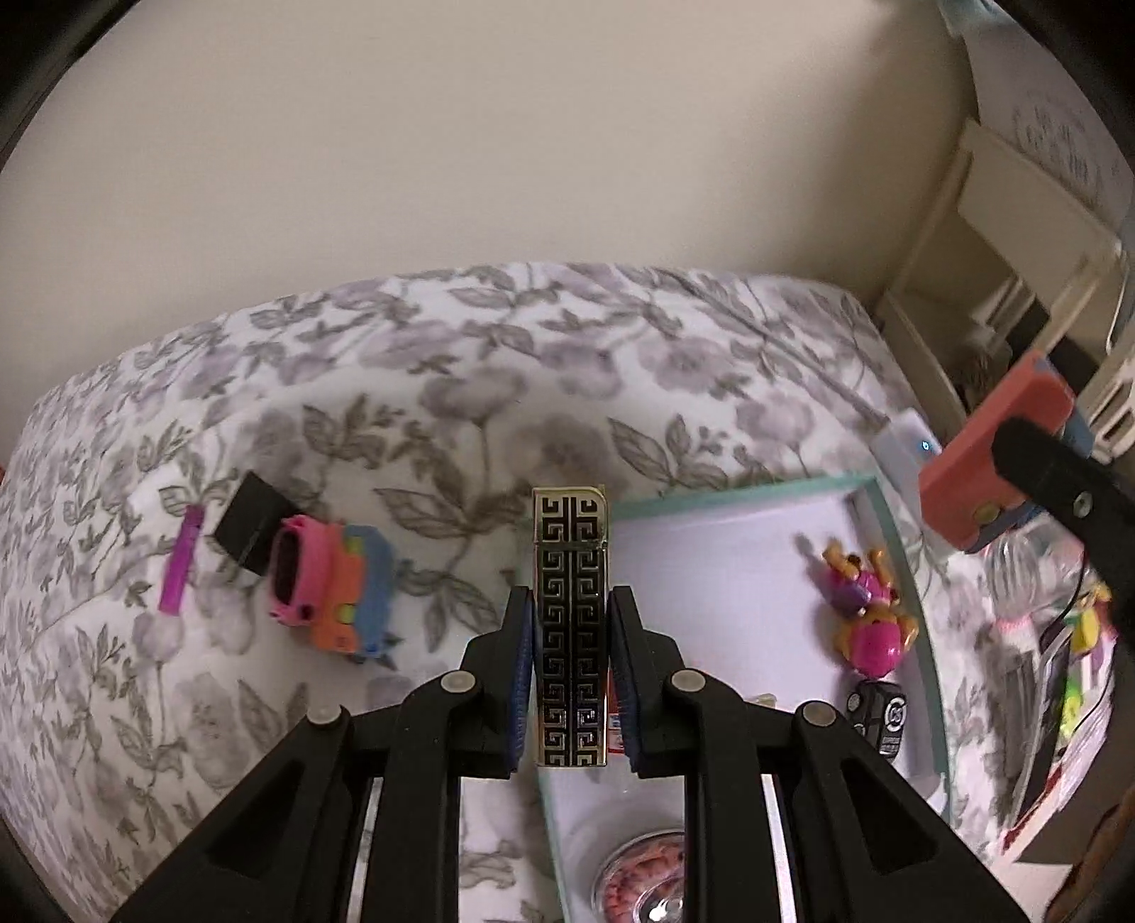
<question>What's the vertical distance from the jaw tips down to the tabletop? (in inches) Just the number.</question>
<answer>3.7</answer>
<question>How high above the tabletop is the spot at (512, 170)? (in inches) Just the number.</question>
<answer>3.4</answer>
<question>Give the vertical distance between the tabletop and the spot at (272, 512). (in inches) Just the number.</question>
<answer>1.0</answer>
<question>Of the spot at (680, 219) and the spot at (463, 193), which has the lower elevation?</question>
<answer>spot at (680, 219)</answer>
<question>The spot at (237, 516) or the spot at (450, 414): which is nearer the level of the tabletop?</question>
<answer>spot at (450, 414)</answer>
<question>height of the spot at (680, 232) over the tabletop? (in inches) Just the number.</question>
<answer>1.1</answer>
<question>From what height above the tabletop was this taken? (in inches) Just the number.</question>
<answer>8.9</answer>
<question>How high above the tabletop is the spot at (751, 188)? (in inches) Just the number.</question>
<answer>3.4</answer>
